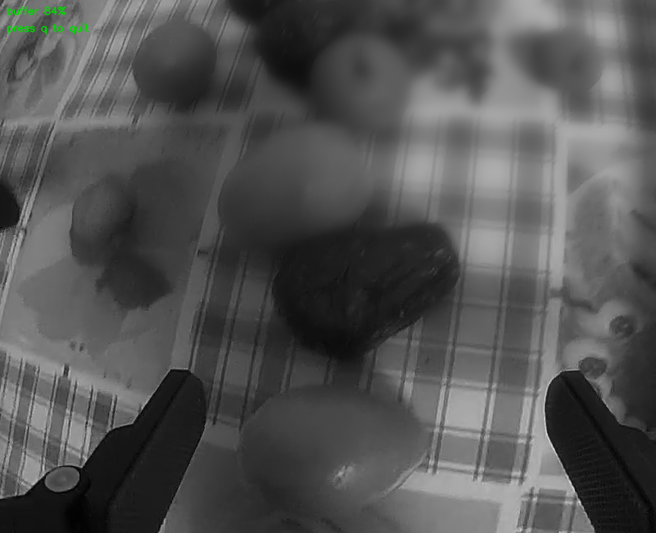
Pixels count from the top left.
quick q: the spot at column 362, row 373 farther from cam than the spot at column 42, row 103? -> no
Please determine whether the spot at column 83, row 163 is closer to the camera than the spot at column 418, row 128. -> no
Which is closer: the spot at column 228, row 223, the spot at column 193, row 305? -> the spot at column 228, row 223
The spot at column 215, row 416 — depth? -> 17.0 centimeters
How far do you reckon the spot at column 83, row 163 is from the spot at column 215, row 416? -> 14.1 centimeters
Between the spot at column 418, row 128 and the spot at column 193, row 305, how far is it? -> 10.5 centimeters
